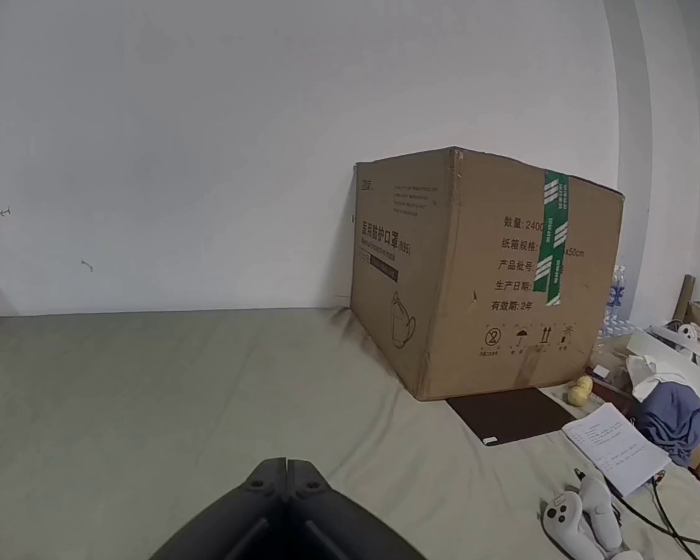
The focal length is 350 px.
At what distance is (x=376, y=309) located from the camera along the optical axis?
0.996m

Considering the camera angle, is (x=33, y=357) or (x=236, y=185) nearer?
(x=33, y=357)

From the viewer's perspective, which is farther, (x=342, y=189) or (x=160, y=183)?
(x=342, y=189)

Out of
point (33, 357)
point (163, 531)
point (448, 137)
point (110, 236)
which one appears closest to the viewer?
point (163, 531)

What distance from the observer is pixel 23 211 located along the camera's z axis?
2.799 feet

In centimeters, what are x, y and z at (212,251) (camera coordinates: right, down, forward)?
(-45.0, -10.0, 110.1)

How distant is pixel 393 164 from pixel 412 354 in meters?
0.462

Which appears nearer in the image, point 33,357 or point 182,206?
point 33,357

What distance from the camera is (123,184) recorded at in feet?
3.146

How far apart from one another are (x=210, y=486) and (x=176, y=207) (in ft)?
2.942

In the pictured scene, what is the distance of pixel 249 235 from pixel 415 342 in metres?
0.667

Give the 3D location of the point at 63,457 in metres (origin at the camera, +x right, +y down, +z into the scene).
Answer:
(-0.445, 0.278, 0.381)

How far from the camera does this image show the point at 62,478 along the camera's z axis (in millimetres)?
341

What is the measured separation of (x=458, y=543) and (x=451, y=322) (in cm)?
40.1

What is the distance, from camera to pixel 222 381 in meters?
0.693

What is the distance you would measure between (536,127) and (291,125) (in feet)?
3.361

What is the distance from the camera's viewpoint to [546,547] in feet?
1.139

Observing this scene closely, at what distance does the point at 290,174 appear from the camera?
3.660 ft

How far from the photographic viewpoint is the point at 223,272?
3.704 ft

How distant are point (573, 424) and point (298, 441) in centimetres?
56.9

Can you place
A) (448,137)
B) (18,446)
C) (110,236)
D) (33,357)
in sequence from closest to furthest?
(18,446), (33,357), (110,236), (448,137)

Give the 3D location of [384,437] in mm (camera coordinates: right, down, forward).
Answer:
(67, 270, 573)

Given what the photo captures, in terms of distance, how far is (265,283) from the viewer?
1.180m
